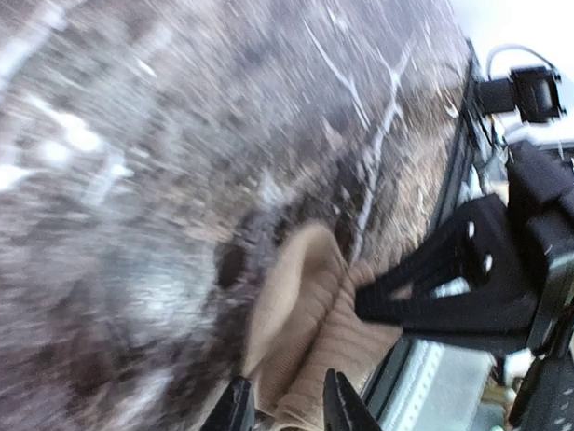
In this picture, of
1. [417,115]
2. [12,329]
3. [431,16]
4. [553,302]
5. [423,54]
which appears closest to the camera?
[12,329]

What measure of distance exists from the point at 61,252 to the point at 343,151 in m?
0.136

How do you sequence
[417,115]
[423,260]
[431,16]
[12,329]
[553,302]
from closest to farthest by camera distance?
[12,329] → [553,302] → [423,260] → [417,115] → [431,16]

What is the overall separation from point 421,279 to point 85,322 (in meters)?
0.135

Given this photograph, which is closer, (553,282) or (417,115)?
(553,282)

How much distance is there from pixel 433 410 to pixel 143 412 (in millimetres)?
312

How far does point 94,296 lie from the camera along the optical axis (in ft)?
0.257

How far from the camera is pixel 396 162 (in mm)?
208

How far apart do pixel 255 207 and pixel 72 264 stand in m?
0.069

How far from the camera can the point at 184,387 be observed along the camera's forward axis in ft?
0.316

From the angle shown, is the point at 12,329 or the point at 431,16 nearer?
the point at 12,329

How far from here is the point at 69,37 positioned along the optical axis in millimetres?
71

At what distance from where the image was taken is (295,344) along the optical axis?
129 millimetres

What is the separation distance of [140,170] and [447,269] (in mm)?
139

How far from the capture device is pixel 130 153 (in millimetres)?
88

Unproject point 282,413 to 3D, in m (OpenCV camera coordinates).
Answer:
(-0.001, 0.083, 0.116)

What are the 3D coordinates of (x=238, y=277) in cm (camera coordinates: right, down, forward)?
(-1.8, 2.3, 11.5)

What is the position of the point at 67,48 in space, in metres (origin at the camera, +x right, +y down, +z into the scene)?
(-0.065, -0.050, 0.071)

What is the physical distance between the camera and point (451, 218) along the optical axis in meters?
0.136

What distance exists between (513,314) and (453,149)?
270mm

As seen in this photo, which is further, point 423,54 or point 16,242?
point 423,54

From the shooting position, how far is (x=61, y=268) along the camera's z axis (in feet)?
0.236

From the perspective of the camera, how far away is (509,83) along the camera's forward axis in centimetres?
36.3
